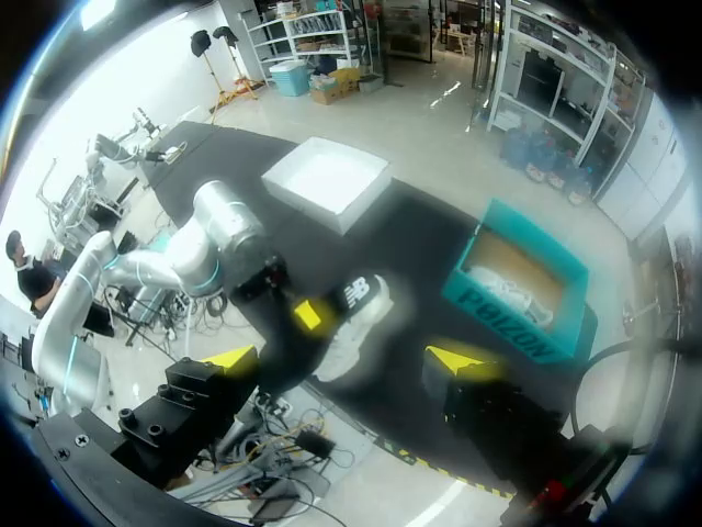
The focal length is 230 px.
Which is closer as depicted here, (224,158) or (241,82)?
(224,158)

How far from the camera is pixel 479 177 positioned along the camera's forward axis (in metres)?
1.786

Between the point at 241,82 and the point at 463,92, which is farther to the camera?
the point at 241,82

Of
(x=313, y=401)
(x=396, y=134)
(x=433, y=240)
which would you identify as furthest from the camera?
(x=396, y=134)

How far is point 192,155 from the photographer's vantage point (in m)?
1.225

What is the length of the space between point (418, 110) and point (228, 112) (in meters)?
3.459

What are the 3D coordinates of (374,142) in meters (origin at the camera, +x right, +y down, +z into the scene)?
(0.323, -1.293, 2.164)

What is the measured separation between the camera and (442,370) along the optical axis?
0.261ft

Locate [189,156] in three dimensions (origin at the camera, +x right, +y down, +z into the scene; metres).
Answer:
(-1.089, -0.773, 1.234)

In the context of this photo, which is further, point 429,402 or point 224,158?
point 224,158

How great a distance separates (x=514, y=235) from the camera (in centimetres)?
57.0

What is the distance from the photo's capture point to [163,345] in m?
1.455

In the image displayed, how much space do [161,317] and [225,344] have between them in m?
0.786

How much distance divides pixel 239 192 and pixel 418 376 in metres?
0.968

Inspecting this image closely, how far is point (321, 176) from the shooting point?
85.3 centimetres

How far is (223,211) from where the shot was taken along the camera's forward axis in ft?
1.326

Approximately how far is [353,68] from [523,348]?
361.7 centimetres

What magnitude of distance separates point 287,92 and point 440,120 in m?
2.515

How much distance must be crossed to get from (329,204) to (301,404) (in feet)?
3.339

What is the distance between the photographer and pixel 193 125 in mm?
1553

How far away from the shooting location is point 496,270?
0.593 m

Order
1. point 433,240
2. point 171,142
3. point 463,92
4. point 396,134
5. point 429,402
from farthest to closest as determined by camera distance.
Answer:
1. point 463,92
2. point 396,134
3. point 171,142
4. point 433,240
5. point 429,402

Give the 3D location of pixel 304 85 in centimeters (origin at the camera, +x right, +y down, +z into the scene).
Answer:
(-64.5, -297.2, 291.9)
